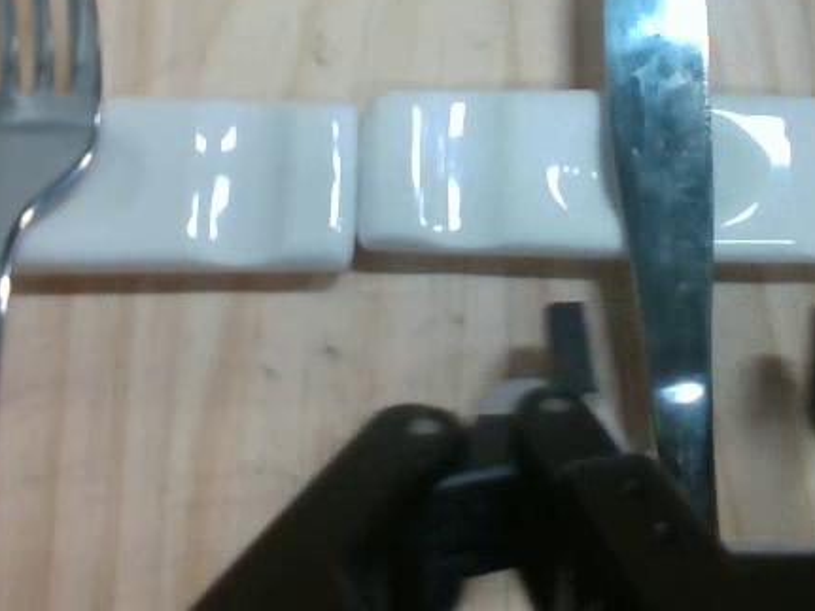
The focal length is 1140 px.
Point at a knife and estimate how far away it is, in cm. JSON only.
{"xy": [657, 38], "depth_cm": 22.6}
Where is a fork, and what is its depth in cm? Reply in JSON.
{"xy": [19, 146], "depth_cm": 21.2}
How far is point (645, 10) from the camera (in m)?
0.23
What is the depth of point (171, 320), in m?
0.22
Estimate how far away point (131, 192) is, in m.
0.21
